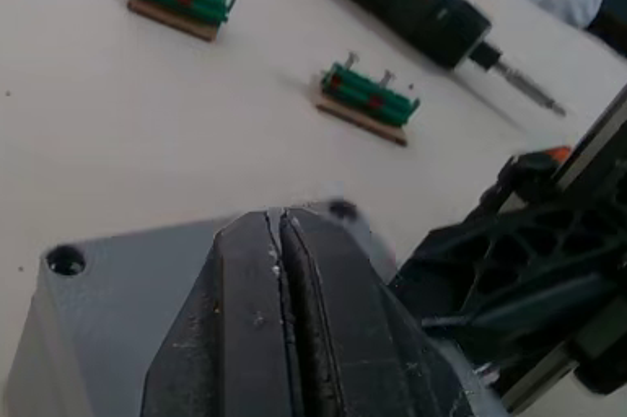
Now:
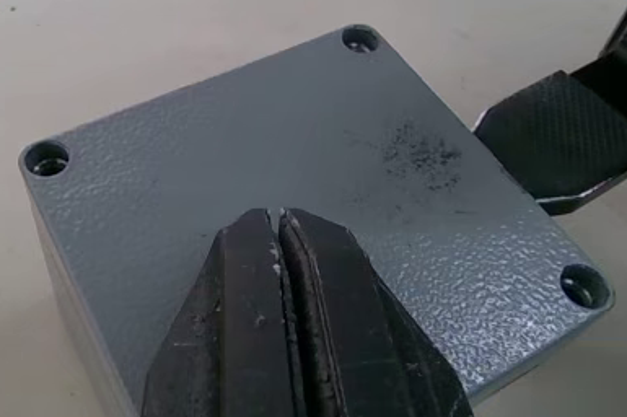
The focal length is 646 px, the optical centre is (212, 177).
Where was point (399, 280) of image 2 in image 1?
out of view
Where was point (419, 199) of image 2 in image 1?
hidden
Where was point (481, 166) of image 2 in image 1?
hidden
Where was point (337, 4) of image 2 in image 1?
[291, 168]
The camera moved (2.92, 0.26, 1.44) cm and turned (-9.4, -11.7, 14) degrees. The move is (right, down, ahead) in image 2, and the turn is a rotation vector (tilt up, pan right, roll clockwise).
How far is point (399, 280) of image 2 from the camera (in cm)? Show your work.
Match in image 1: out of view, so can't triangulate
Depth: about 10.6 cm
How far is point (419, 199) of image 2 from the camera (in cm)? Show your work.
Match in image 1: hidden, so can't triangulate
Depth: about 11.5 cm
